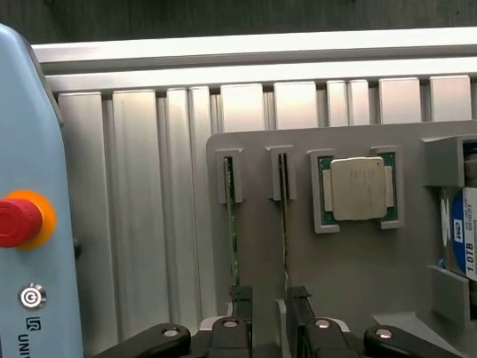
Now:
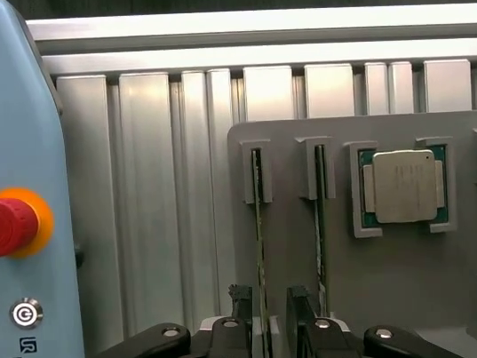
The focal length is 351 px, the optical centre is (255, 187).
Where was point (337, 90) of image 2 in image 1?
[302, 104]
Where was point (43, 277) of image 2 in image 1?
[47, 266]
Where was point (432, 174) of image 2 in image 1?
[382, 178]
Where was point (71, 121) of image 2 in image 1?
[71, 132]
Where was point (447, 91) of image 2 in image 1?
[399, 105]
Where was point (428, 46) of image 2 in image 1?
[383, 66]
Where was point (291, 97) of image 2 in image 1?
[262, 110]
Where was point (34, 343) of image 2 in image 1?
[38, 322]
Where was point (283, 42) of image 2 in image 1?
[256, 62]
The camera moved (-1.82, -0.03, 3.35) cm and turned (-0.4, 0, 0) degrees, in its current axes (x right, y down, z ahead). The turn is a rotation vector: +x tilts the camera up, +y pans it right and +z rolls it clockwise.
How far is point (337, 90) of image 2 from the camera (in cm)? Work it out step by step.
Same point in image 1: (302, 104)
Lens distortion: small
Without the rotation = (302, 104) rotated by (0.4, 0, 0) degrees = (302, 101)
Disparity in x = 302 - 337 = -35 px
Pixels from centre = 302 - 255 = 47 px
Depth = (focal length × move right - pixels from centre × move ahead) / disparity = (351 × (-1.82) - 47 × 3.35) / (-35) = (-638.82 - 157.45) / (-35) = -796.27 / (-35) = 22.8 cm
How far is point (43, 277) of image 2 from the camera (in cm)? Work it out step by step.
Same point in image 1: (47, 266)
Lens distortion: small
Without the rotation = (47, 266) rotated by (0.4, 0, 0) degrees = (47, 263)
Disparity in y = 263 - 277 = -14 px
Pixels from centre = 263 - 187 = 76 px
Depth = (focal length × move down - pixels from centre × move ahead) / disparity = (351 × (-0.03) - 76 × 3.35) / (-14) = (-10.53 - 254.6) / (-14) = -265.13 / (-14) = 18.9 cm
